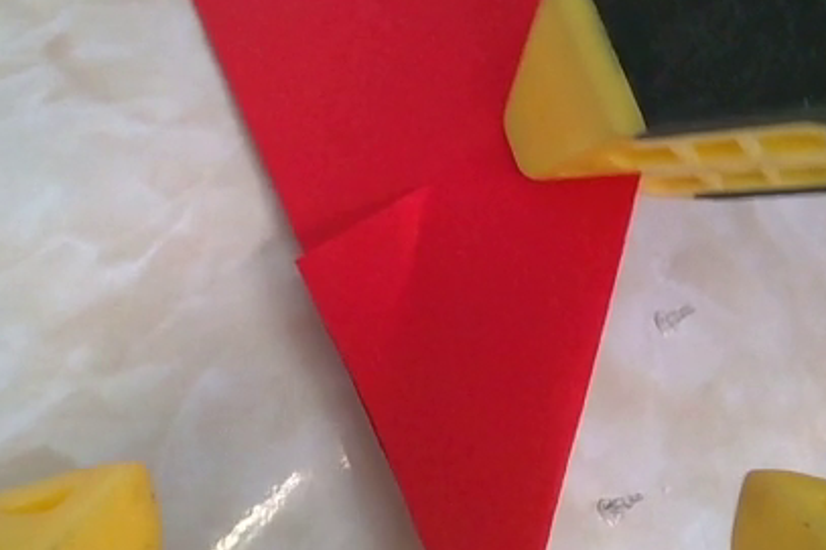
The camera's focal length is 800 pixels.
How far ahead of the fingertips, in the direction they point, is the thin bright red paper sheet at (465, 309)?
3 inches more.
